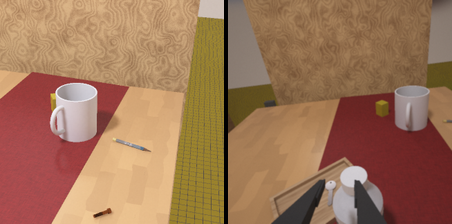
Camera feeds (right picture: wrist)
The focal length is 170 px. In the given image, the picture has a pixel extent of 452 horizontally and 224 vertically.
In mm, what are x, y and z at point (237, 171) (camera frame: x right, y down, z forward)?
(-251, 146, 439)

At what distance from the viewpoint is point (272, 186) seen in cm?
37.3

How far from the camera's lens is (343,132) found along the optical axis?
517mm

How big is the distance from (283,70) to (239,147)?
542mm

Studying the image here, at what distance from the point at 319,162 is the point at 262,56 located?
757 mm

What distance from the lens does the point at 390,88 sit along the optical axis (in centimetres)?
97.3

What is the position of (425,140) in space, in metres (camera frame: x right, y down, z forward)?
(0.218, 0.072, 0.424)

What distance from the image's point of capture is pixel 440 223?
24.9cm

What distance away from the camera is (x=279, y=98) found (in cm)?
103.9

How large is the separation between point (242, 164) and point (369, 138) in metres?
0.338

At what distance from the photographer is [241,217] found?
320 millimetres

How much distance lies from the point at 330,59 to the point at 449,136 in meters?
0.689

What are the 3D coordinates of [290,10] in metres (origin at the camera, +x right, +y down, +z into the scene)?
(-0.235, -0.484, 0.833)

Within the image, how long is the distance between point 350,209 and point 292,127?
45.1 cm

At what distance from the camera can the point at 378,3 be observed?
0.794 meters

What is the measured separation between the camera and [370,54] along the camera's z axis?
0.897 metres

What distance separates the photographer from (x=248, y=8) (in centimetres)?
84.2
